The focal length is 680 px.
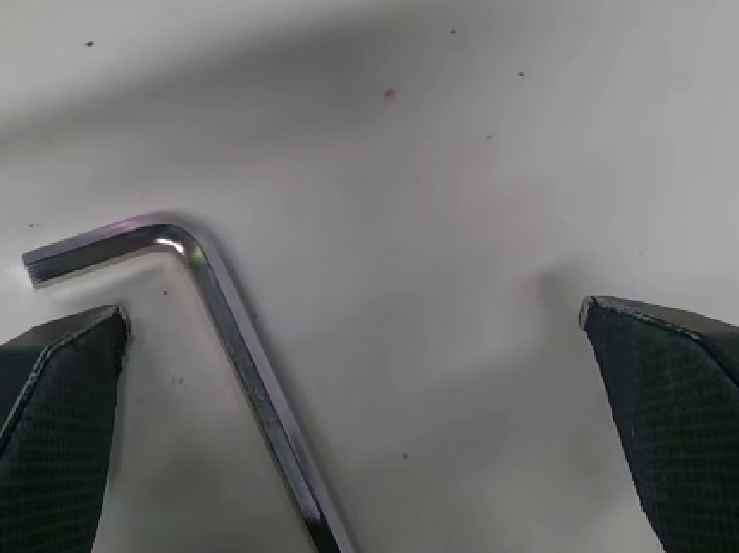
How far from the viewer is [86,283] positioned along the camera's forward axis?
10.4 centimetres

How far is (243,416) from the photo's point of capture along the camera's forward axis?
0.338 feet

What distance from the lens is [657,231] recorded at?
0.138 m

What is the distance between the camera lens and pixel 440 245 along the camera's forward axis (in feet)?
0.402

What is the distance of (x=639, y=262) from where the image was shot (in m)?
0.134

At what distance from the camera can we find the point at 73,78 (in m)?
0.115

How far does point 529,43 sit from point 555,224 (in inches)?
1.58

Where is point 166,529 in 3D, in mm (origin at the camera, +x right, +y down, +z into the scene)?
(-29, 36, 94)

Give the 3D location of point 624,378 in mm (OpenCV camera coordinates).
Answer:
(34, 14, 96)

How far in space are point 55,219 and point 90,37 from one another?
0.036 metres

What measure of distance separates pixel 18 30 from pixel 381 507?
102 millimetres

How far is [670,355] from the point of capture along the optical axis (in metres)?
0.084

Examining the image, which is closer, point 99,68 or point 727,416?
point 727,416

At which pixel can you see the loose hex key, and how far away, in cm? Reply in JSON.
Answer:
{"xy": [252, 385], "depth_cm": 10.5}

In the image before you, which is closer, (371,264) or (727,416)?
(727,416)

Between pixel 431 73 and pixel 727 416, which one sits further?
pixel 431 73

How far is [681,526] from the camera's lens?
82mm

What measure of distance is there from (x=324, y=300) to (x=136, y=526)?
4.5 centimetres
